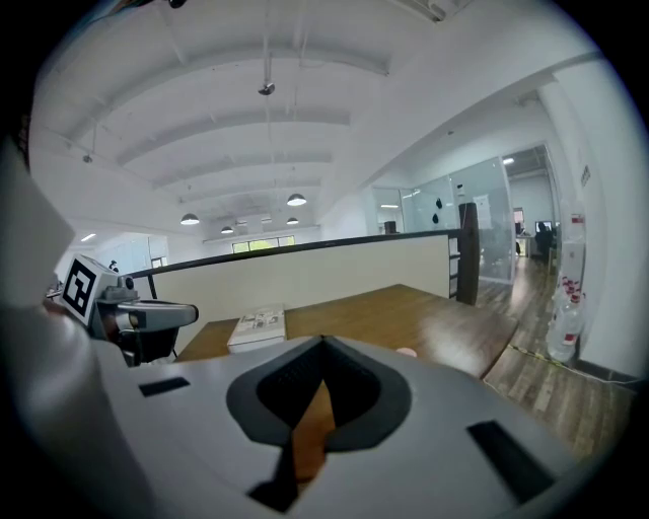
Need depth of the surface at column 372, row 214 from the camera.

3.53 m.

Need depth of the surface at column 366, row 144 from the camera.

2.46 m.

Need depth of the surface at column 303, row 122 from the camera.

2.49 m.

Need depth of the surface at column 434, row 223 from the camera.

3.39 m.

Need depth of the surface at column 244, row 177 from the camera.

3.70 m.

